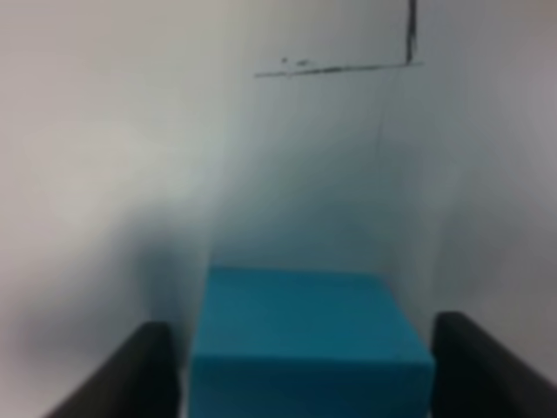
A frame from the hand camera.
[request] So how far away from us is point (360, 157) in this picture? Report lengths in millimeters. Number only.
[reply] 116
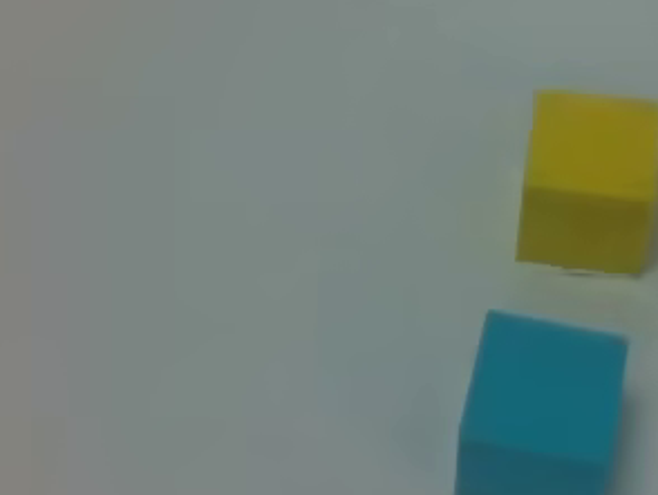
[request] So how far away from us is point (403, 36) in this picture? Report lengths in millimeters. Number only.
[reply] 498
